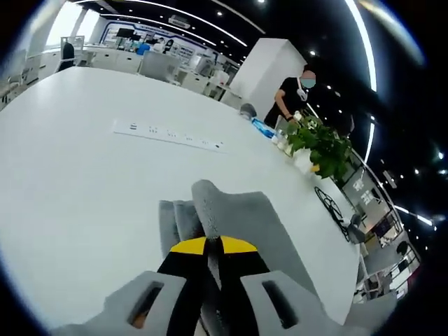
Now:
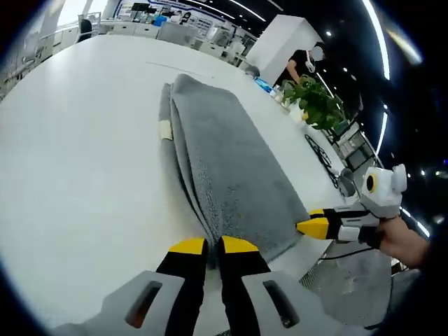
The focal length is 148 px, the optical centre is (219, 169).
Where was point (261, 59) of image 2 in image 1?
[245, 87]
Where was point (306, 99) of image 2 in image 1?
[316, 149]
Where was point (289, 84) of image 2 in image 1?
[295, 129]
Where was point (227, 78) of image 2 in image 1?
[232, 144]
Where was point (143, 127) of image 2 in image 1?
out of view
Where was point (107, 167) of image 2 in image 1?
out of view
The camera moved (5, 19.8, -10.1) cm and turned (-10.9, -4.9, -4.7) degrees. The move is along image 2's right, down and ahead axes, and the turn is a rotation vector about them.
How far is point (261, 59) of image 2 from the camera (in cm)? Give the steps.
Match in image 1: (245, 87)
Lens distortion: too large to triangulate
Depth by eye ~ 235.3 cm
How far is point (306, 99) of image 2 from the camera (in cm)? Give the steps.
Match in image 1: (316, 149)
Lens distortion: too large to triangulate
Depth by eye ~ 59.4 cm
